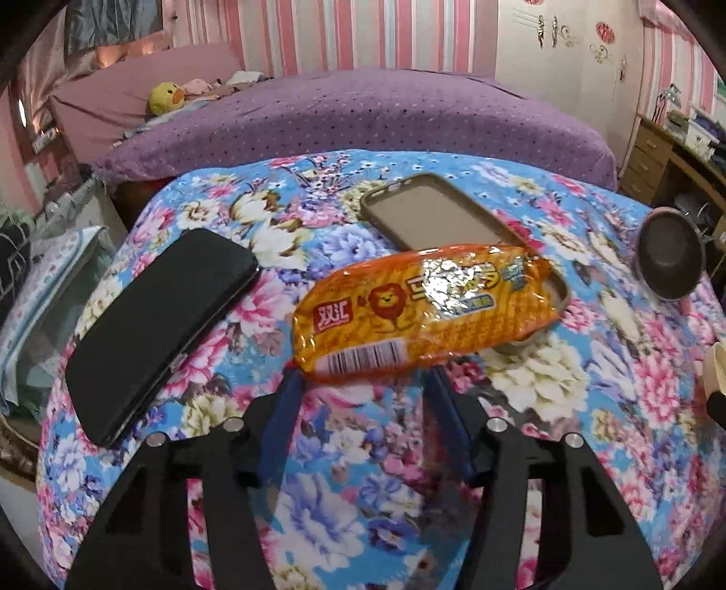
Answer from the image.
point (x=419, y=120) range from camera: 65.0 centimetres
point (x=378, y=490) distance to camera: 9.1 centimetres
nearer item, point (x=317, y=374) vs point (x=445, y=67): point (x=317, y=374)
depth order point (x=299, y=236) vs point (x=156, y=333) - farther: point (x=299, y=236)
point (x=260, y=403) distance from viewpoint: 8.5 centimetres
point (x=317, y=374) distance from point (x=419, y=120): 76.5 centimetres
